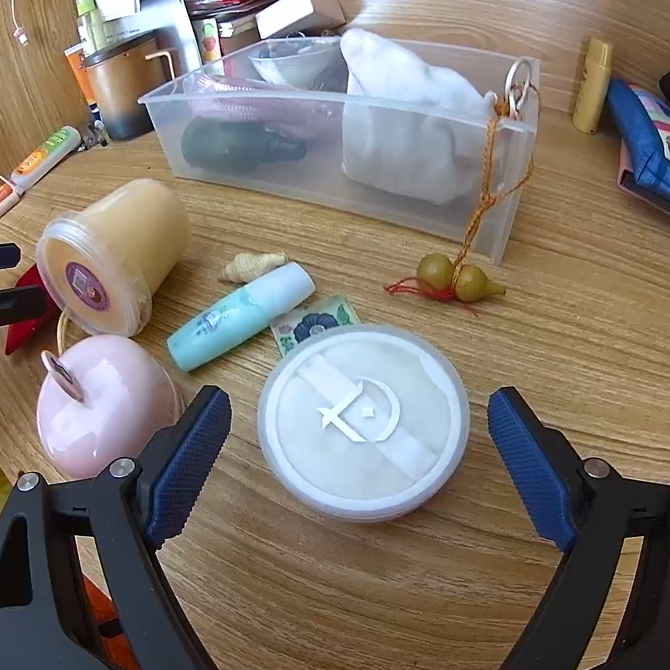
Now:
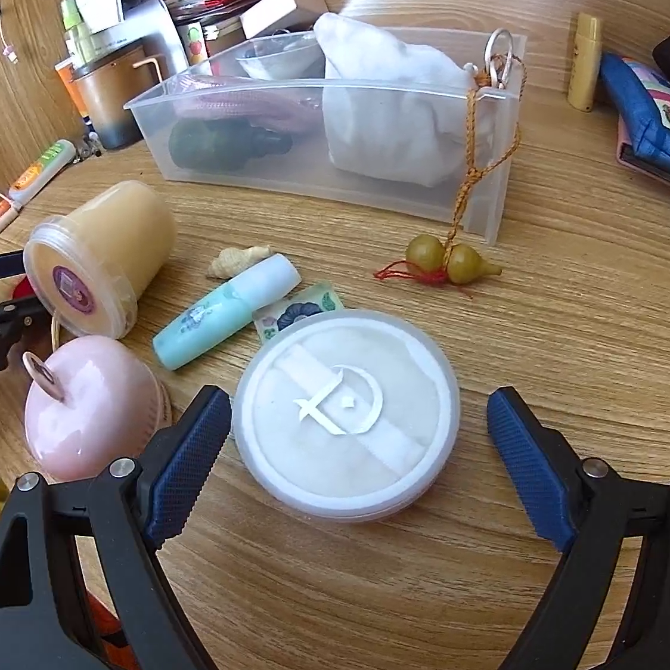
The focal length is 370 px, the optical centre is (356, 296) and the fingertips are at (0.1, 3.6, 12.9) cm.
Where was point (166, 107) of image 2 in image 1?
[182, 106]
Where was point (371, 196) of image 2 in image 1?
[382, 209]
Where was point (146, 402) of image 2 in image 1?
[165, 404]
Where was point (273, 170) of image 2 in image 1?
[285, 176]
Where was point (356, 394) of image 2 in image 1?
[375, 405]
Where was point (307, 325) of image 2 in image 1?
[328, 336]
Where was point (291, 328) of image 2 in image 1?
[312, 339]
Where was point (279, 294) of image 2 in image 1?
[294, 302]
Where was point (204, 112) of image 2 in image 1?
[221, 114]
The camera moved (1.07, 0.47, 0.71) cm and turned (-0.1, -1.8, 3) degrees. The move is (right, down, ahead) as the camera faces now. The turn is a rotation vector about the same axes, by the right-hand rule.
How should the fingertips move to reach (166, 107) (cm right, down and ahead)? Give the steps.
Match in image 1: (182, 106)
Lens distortion: too large to triangulate
Estimated depth ~ 19.1 cm
Right of the camera ~ -12.2 cm
Down from the camera ~ -12.1 cm
From the fingertips = (right, down, depth) - fingertips = (-12.2, -12.1, 19.1) - (0.1, 3.6, 12.9) = (-12.3, -15.7, 6.2) cm
Would the fingertips close on that exact spot? no
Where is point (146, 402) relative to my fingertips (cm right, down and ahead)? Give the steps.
Match in image 1: (165, 404)
Lens distortion: too large to triangulate
Estimated depth ~ 11.0 cm
Right of the camera ~ -7.3 cm
Down from the camera ~ 3.7 cm
From the fingertips = (right, down, depth) - fingertips = (-7.3, 3.7, 11.0) - (0.1, 3.6, 12.9) = (-7.4, 0.1, -1.9) cm
Would the fingertips close on that exact spot? no
